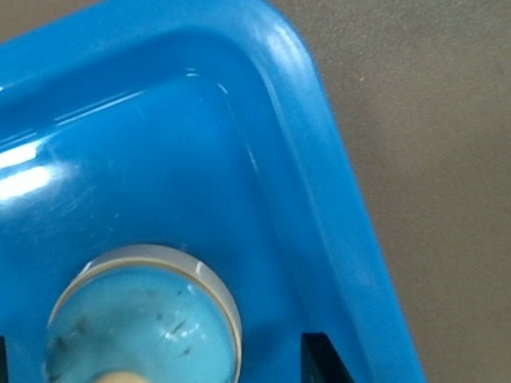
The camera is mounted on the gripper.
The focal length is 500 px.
Seen from my wrist camera, is the tray at (161, 115) above or below my line, and how far?
(A) down: 7cm (B) up: 7cm
(B)

Where along the depth axis is the tray at (161, 115), counting from the camera?
(A) 4cm (B) 16cm (C) 34cm (D) 8cm
(B)

